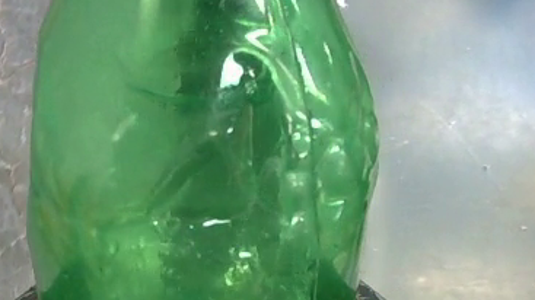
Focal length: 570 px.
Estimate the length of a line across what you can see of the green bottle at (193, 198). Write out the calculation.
Physical span ≈ 5.3 cm
Edges: (29, 198), (369, 198)
Span in the image = 369 - 29 = 340 px
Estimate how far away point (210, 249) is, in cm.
7.6
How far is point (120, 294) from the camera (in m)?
0.080
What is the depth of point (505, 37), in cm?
58.8
